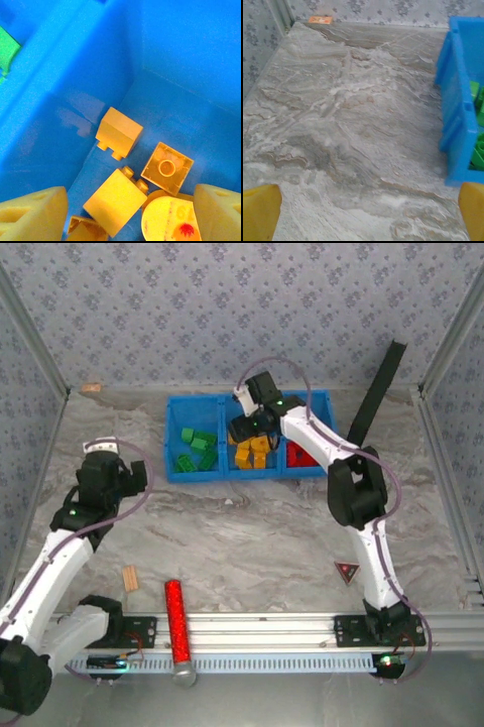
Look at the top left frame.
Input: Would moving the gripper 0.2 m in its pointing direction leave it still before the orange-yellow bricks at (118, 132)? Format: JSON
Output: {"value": false}
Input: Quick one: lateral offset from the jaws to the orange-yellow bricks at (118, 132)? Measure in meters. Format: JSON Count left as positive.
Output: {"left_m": 0.009}
